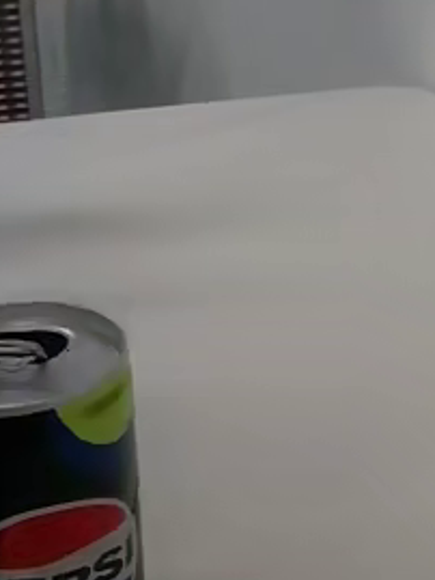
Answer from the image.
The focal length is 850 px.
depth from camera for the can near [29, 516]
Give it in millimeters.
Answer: about 171 mm
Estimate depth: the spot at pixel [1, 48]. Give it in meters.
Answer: about 3.235 m
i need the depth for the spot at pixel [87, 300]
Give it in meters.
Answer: about 0.465 m
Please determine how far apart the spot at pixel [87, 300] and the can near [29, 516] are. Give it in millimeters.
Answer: about 299 mm
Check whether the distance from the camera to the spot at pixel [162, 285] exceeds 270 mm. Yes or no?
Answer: yes
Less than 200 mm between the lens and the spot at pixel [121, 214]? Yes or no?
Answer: no
